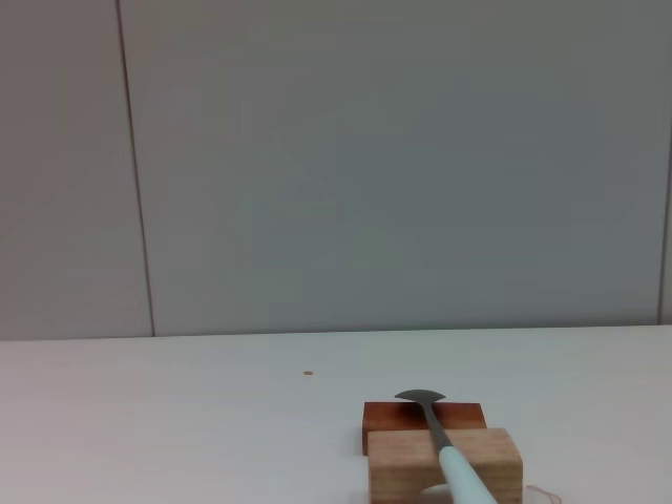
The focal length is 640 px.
* **depth of the point at (599,464):** 30.2 cm
* **the point at (125,108) range from camera:** 48.0 cm
* **the point at (532,326) distance from viewpoint:** 50.8 cm
